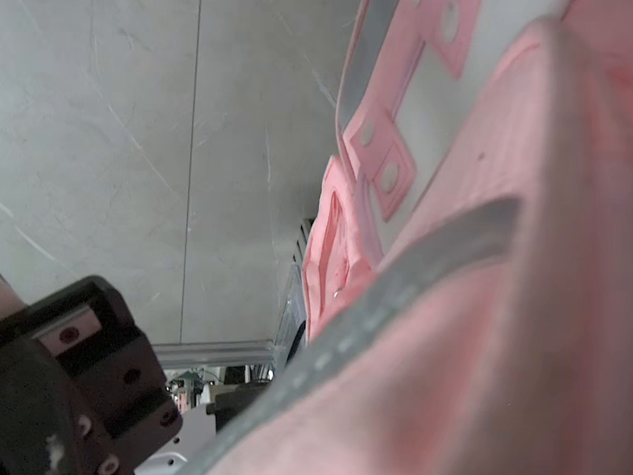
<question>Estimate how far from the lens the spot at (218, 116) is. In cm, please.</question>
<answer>about 58.0 cm</answer>
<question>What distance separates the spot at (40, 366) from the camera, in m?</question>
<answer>about 0.130 m</answer>
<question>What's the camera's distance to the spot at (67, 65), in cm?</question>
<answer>about 51.6 cm</answer>
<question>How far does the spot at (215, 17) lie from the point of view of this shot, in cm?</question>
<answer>about 51.5 cm</answer>
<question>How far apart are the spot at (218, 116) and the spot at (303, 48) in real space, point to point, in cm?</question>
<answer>about 13.5 cm</answer>
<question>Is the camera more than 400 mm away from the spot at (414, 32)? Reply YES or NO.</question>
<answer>NO</answer>
